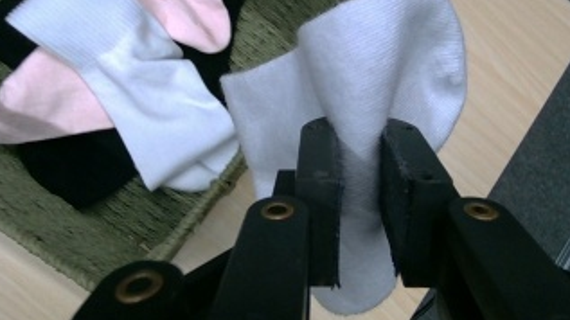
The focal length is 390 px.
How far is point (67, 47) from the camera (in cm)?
27.8
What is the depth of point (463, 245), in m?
0.063
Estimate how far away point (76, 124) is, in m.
0.296
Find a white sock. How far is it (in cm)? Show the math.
Location: (81, 17)
Edges: (102, 105), (174, 45)
Apparent span = √((174 − 102)² + (105 − 45)²) = 94 px
Real span ≈ 7.1 cm
Distance from the camera = focal length × real span ÷ apparent span = 390 × 7.1 ÷ 94 = 29.5 cm
